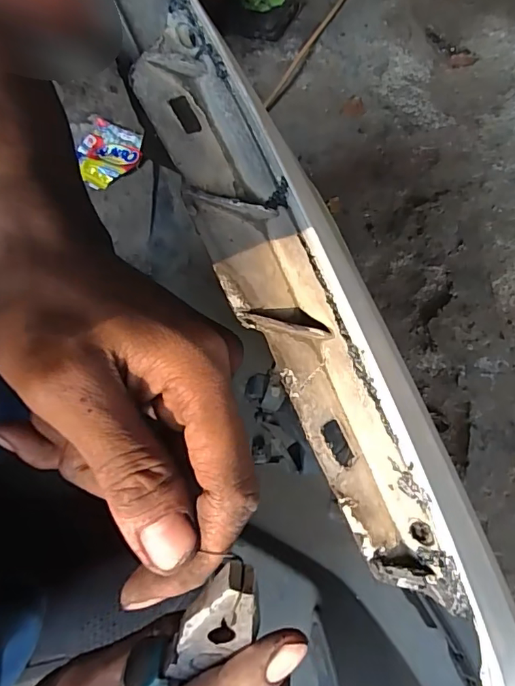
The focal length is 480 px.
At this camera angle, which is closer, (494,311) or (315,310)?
(315,310)

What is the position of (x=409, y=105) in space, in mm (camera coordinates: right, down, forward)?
(252, -396, 719)

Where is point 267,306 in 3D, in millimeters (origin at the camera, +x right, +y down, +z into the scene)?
(5, -15, 183)

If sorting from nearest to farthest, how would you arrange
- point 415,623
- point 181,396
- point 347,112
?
point 181,396, point 415,623, point 347,112

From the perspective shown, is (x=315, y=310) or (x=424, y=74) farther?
(x=424, y=74)

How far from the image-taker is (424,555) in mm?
176

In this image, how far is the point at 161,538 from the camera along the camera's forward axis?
0.168 metres

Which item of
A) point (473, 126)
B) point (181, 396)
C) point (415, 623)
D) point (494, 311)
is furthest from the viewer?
point (473, 126)

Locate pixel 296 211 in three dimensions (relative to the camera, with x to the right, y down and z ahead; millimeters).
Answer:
(15, -50, 172)

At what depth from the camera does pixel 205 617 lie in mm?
170

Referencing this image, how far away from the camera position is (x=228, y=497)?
0.165m

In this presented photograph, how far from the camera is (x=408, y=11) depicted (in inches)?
30.54

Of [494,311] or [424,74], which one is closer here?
[494,311]

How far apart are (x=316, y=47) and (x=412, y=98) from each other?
204 millimetres

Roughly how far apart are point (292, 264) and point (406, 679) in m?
0.482

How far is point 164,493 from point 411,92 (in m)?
0.787

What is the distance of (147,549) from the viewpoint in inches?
6.64

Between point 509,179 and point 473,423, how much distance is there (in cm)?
37.4

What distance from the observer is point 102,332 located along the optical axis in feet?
0.551

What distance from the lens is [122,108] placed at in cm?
82.2

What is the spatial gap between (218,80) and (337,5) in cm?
84.3

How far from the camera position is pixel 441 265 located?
62.7 cm
